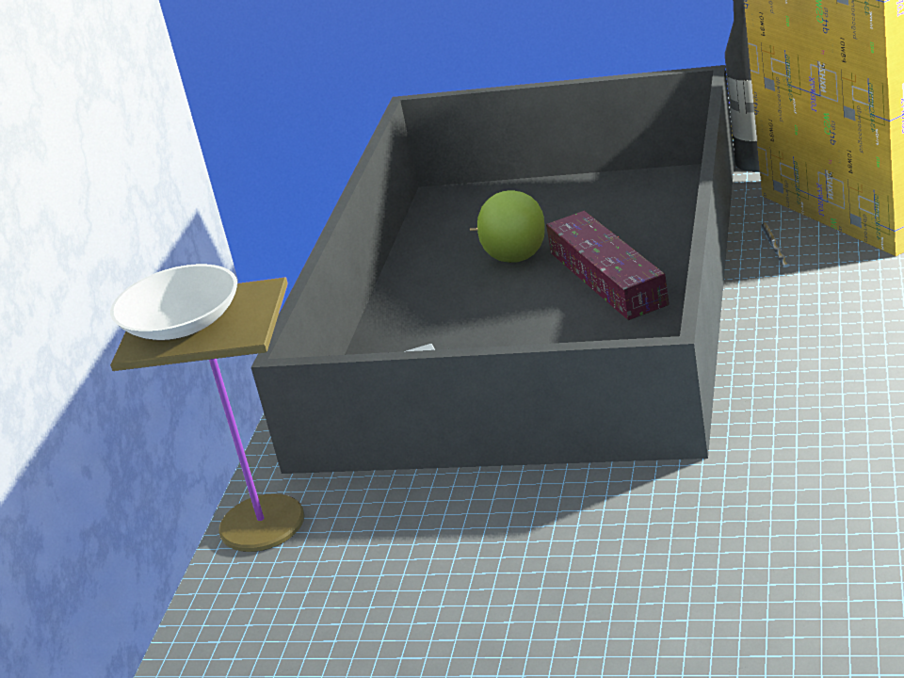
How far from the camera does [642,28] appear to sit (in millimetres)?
4663

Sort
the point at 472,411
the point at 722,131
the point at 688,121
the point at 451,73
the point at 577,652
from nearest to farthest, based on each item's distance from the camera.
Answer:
the point at 577,652
the point at 472,411
the point at 722,131
the point at 688,121
the point at 451,73

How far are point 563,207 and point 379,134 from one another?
9.09 inches

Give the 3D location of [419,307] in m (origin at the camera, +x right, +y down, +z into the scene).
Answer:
(-0.035, -0.034, 1.746)

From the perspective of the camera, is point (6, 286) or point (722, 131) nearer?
point (6, 286)

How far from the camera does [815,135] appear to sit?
1697 millimetres

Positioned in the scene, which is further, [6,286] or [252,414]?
[252,414]

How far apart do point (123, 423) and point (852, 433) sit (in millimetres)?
887

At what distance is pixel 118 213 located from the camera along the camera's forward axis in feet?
6.319

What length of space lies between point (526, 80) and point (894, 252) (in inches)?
114.32

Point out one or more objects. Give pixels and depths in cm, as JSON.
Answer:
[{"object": "bowl", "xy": [174, 301], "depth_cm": 137.5}]

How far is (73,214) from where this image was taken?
1.818 metres

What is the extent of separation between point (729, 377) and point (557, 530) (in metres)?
0.262

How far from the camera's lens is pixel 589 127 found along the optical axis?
192.1 cm

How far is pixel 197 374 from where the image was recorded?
212.6cm

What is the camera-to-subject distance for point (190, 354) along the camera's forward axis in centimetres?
130.3

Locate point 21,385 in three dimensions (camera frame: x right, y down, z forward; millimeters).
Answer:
(-449, 49, 1685)

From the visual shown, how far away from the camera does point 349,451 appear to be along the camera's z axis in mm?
1497
